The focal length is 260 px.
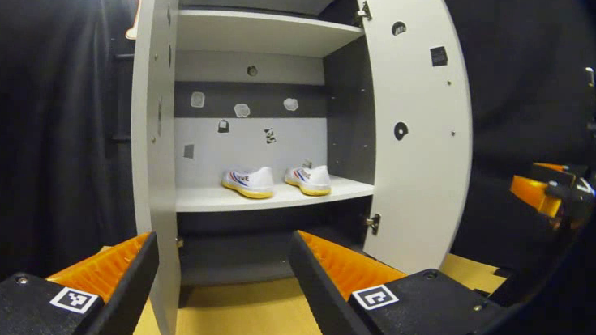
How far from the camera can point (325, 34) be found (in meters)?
0.564

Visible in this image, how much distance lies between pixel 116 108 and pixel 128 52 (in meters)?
0.252

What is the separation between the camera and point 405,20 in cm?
42.3

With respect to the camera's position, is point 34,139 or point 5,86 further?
point 34,139

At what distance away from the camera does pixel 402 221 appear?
533mm

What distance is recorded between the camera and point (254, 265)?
24.09 inches

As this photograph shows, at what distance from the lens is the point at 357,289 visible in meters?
0.105

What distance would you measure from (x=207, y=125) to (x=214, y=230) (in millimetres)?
376

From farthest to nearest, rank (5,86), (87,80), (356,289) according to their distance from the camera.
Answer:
(87,80), (5,86), (356,289)

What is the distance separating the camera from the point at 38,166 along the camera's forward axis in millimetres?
464

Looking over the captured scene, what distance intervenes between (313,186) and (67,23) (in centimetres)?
96.3

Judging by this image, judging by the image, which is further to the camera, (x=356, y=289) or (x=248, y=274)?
(x=248, y=274)

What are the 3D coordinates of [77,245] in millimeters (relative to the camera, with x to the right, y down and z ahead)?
(-697, 360, 612)

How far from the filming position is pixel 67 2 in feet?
1.376

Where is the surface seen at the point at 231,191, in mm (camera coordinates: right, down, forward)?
(-150, 65, 587)

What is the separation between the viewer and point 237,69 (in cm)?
67.4

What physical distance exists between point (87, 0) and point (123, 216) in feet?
3.312

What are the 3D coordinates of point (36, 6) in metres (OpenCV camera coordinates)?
(-0.663, -0.465, 0.272)

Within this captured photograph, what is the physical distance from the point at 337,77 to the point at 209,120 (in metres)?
0.403

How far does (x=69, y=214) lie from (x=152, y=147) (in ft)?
2.407

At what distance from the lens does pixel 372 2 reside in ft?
1.583

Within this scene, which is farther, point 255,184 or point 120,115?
point 120,115

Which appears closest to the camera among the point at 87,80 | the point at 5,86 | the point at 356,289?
the point at 356,289
